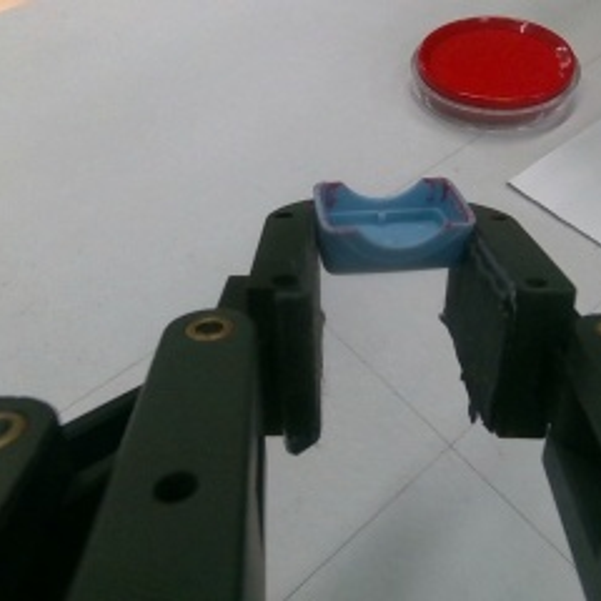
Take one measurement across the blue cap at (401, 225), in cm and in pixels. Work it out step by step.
True span ≈ 3.1 cm
Edges: (318, 229), (475, 222)
Span in the image = √((475 − 318)² + (229 − 222)²) = 157 px
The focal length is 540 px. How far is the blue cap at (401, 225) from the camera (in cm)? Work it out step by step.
Depth = focal length × true span / span in the image = 540 × 3.1 / 157 = 10.7 cm
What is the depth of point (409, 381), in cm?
17.7
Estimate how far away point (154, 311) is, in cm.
19.8
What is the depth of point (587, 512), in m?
0.073
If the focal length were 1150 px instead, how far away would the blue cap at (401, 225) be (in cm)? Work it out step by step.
Depth = focal length × true span / span in the image = 1150 × 3.1 / 157 = 22.7 cm
